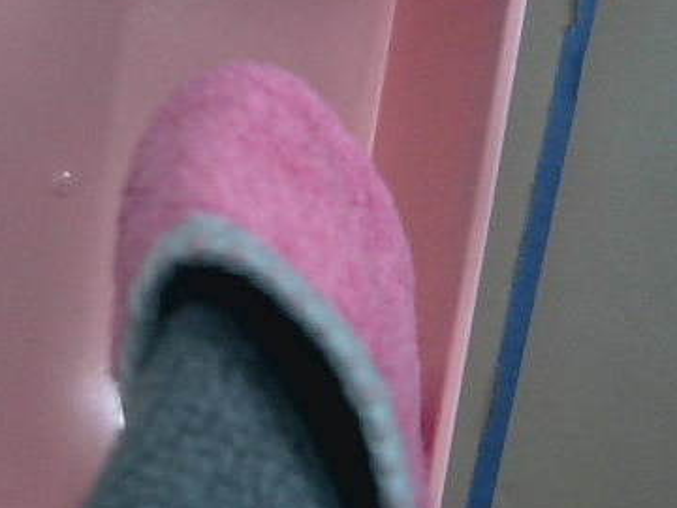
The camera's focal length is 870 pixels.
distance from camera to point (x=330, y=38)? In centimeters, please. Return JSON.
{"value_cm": 32.2}
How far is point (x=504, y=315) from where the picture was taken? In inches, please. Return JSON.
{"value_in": 13.8}
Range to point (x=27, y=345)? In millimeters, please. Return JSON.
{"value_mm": 312}
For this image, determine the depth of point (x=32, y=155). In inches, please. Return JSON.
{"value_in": 12.0}
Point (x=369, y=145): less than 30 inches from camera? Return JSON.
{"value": true}
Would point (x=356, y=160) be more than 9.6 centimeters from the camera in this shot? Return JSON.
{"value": true}
